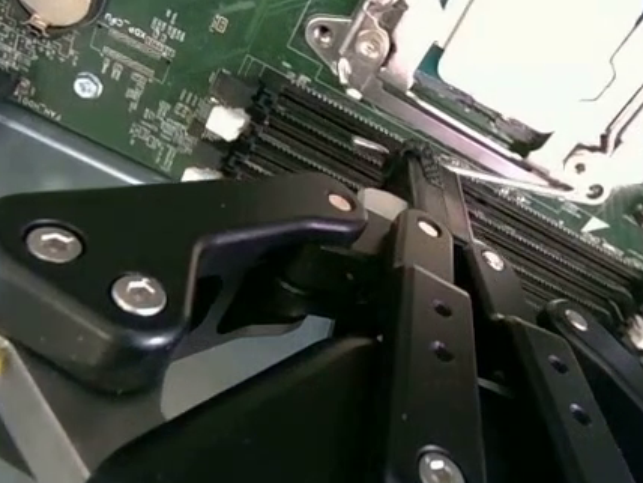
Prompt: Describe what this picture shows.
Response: A black mechanical gripper with silver screws is held over a green computer motherboard with long black memory slots and a bright metal-framed processor area at the top right.

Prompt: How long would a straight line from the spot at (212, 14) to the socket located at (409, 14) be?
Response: 53 mm.

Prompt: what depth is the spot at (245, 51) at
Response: 167 mm.

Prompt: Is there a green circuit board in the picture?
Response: Yes, there is a green circuit board in the picture.

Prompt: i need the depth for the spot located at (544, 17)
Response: 144 mm.

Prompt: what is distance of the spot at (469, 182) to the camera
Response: 179 mm.

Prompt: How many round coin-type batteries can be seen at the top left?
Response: Just one.

